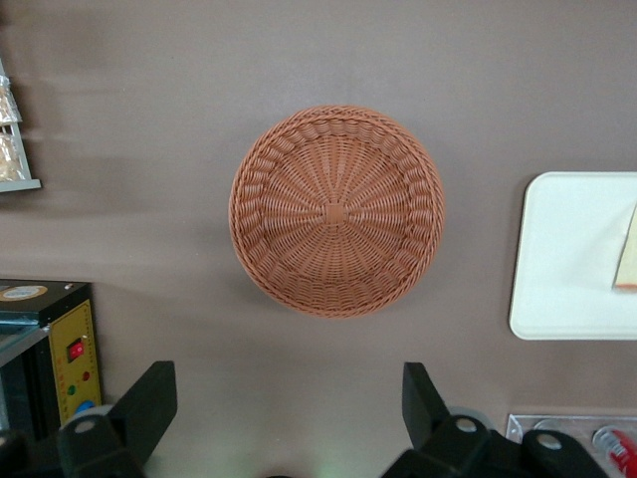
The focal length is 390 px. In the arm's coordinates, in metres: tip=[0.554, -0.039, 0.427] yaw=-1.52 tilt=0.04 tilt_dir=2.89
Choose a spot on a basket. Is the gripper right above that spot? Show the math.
Basket: pixel (337, 211)
Where the gripper would land: (314, 221)
Offset right in the image ≈ 0.034 m
Offset up in the image ≈ 0.014 m
Image right, in the arm's axes = (cos(yaw), sin(yaw)) = (cos(-1.52), sin(-1.52)) = (0.051, -0.999)
Image up, in the arm's axes = (-sin(yaw), cos(yaw)) = (0.999, 0.051)
Move = offset right * image right + offset up * image up = 0.034 * (0.051, -0.999) + 0.014 * (0.999, 0.051) = (0.016, -0.033) m
Goal = tip + move = (0.554, -0.039) + (0.016, -0.033) = (0.570, -0.072) m
Distance to move = sqrt(0.016^2 + (-0.033)^2) = 0.037 m
Lined up (within 0.02 m)? 0.037 >= 0.02, so no
